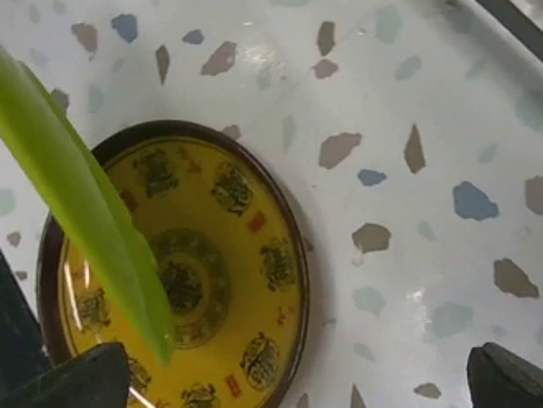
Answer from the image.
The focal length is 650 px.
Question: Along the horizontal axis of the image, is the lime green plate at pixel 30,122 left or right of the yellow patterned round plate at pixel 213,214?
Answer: left

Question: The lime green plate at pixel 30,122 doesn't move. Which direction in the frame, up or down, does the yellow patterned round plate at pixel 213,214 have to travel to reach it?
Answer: up

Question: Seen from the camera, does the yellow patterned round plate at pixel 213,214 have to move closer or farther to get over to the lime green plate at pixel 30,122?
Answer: closer

